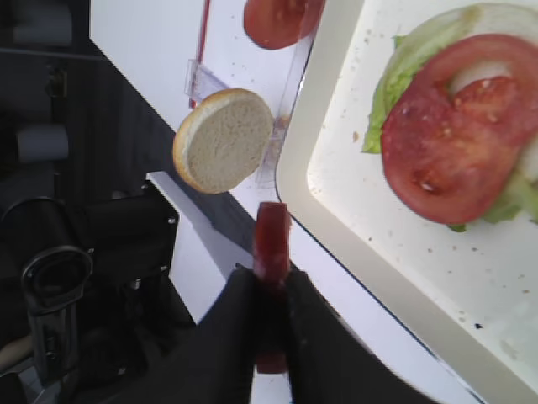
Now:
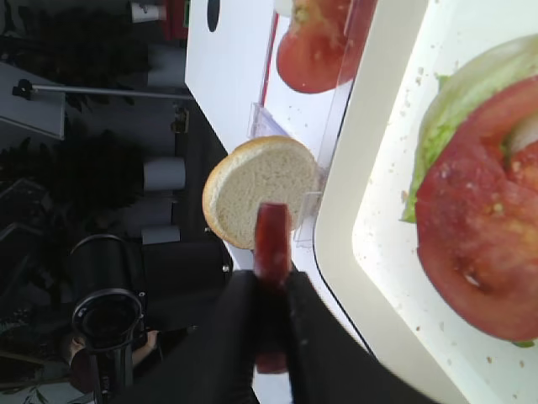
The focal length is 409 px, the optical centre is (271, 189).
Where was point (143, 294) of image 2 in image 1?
[92, 250]
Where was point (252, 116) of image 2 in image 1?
[190, 73]
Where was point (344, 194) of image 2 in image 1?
[302, 139]
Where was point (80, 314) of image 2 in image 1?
[29, 274]
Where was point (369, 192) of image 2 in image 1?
[322, 135]
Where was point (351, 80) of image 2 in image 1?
[308, 37]
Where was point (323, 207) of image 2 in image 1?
[284, 151]
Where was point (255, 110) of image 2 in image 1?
[192, 67]
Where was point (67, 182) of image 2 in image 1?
out of view
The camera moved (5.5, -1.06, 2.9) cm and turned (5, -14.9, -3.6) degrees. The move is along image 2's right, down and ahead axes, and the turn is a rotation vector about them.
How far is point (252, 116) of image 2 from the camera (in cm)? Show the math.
Match in image 1: (190, 73)
Lens distortion: small
Corrected for the turn = (190, 73) rotated by (-5, 14.9, 3.6) degrees = (304, 111)
Shift in x = 304 - 252 = 52 px
Pixels from centre = 304 - 271 = 33 px
Depth = (focal length · move right - pixels from centre · move ahead) / shift = (409 · 5.5 - 33 · 2.9) / 52 = (2249.5 - 95.7) / 52 = 2153.8 / 52 = 41.4 cm
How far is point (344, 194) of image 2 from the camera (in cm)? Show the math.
Match in image 1: (302, 139)
Lens distortion: small
Corrected for the turn = (302, 139) rotated by (-5, 14.9, 3.6) degrees = (415, 179)
Shift in x = 415 - 344 = 71 px
Pixels from centre = 415 - 271 = 144 px
Depth = (focal length · move right - pixels from centre · move ahead) / shift = (409 · 5.5 - 144 · 2.9) / 71 = (2249.5 - 417.6) / 71 = 1831.9 / 71 = 25.8 cm
